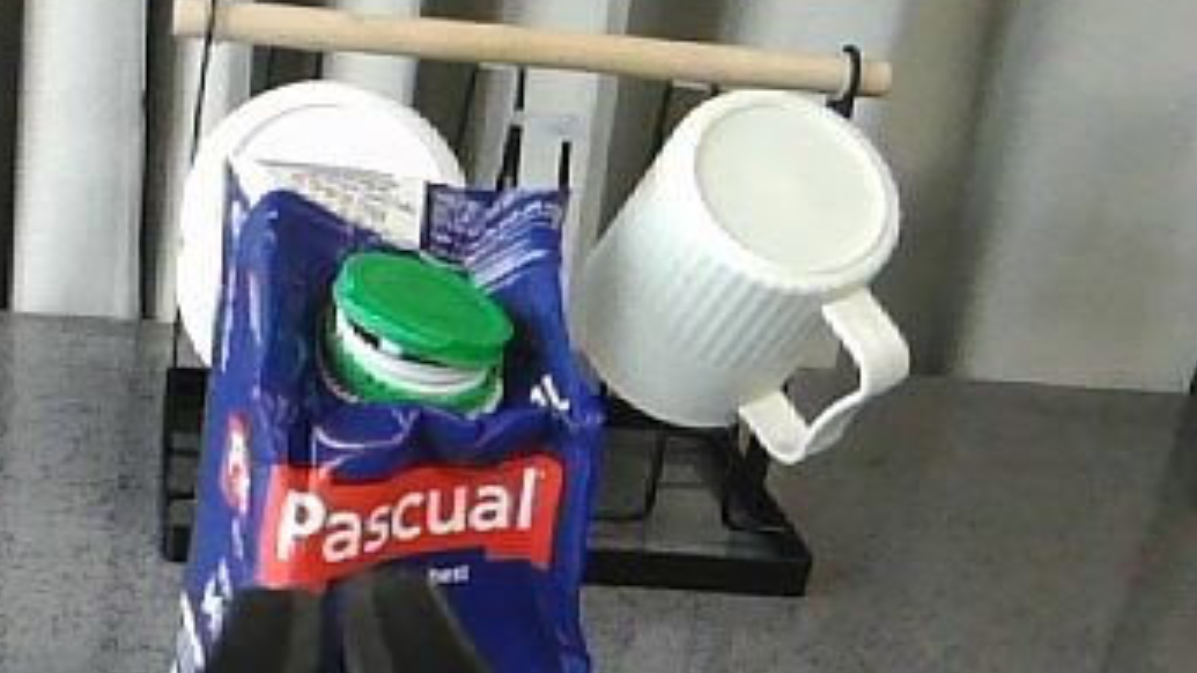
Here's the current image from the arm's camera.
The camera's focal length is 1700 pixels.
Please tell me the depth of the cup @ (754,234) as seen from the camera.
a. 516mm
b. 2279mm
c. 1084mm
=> a
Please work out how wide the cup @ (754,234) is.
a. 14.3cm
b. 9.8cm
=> b
